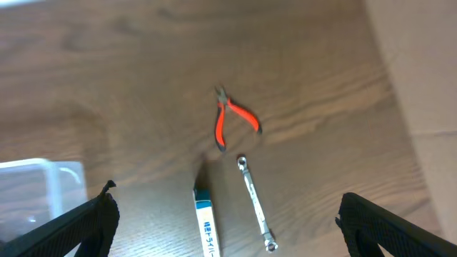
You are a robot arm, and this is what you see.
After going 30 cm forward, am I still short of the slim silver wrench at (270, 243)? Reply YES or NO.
NO.
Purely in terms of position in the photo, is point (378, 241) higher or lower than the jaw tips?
Point (378, 241) is lower in the photo.
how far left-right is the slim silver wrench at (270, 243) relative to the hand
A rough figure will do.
Something like 0.07 m right.
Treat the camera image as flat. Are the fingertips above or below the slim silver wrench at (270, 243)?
In the camera image, the fingertips are above the slim silver wrench at (270, 243).
